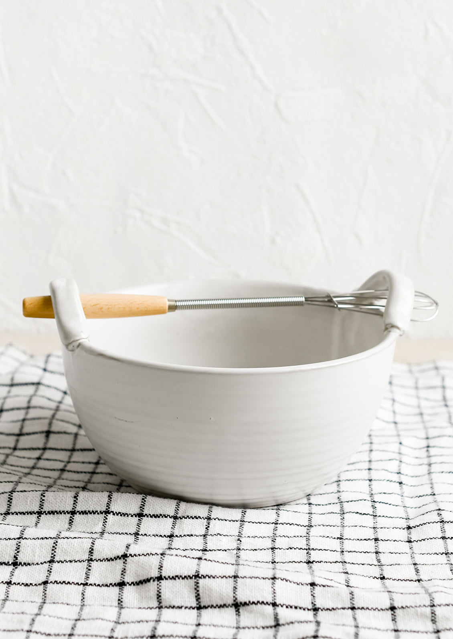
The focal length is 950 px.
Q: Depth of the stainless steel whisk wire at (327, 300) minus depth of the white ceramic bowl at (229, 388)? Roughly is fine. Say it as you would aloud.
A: Thirteen centimetres
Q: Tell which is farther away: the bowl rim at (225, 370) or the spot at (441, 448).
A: The spot at (441, 448)
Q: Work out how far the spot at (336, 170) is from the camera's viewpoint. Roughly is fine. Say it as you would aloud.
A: Eighty-one centimetres
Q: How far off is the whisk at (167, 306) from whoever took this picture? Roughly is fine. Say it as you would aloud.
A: Fifty-four centimetres
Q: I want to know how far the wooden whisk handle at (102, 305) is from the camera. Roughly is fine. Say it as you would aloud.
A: Fifty-three centimetres
